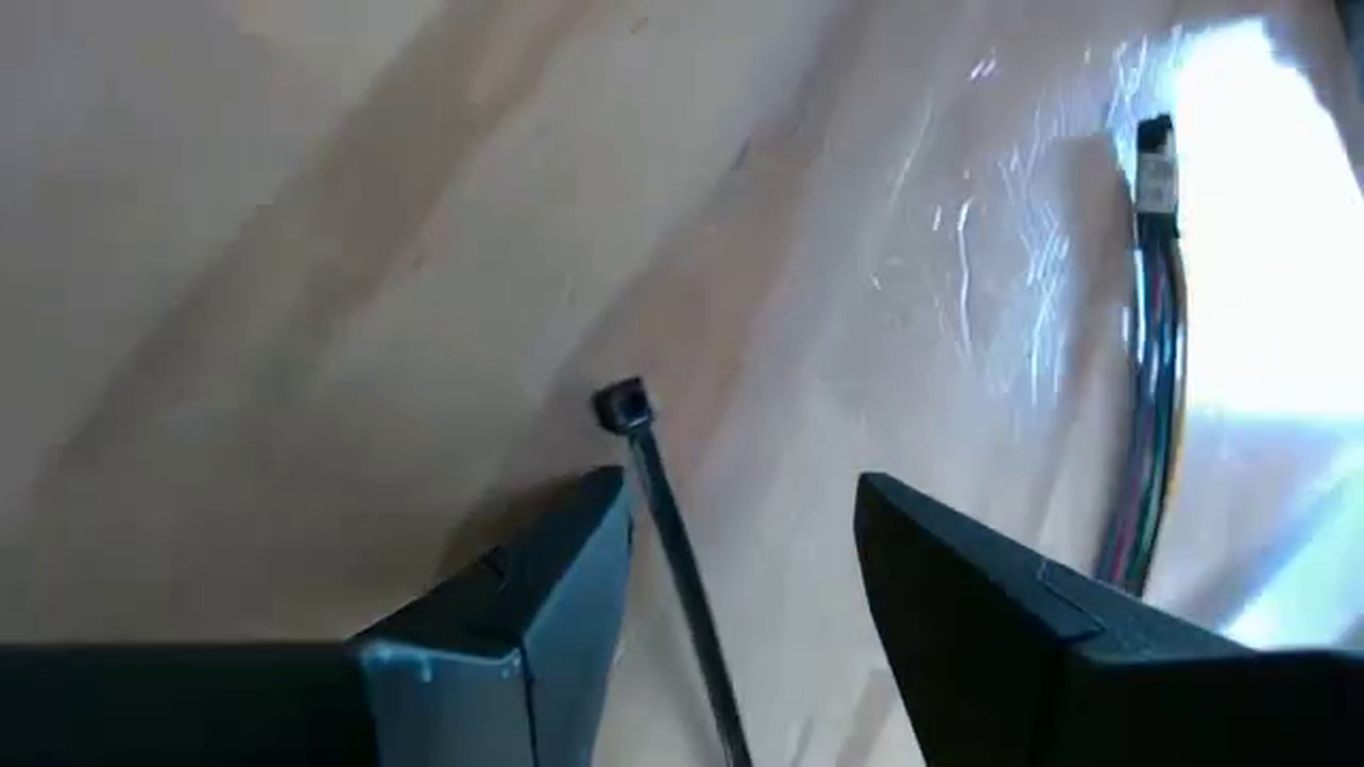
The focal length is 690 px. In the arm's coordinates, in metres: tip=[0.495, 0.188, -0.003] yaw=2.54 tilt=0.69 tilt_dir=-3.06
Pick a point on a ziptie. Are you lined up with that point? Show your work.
Ziptie: pixel (666, 523)
Spot straight below the gripper: (729, 498)
Gap right in the image ≈ -0.012 m
Gap up in the image ≈ -0.003 m
Image right, in the arm's axes = (cos(yaw), sin(yaw)) = (cos(2.54), sin(2.54)) = (-0.824, 0.566)
Image up, in the arm's axes = (-sin(yaw), cos(yaw)) = (-0.566, -0.824)
Move = gap right × image right + gap up × image up = -0.012 × (-0.824, 0.566) + (-0.003) × (-0.566, -0.824) = (0.012, -0.004) m
Target = tip + move = (0.495, 0.188) + (0.012, -0.004) = (0.507, 0.184) m
Distance to move = √(0.012² + (-0.004)²) = 0.013 m
Lined up (within 0.02 m)? 0.013 < 0.02, so yes
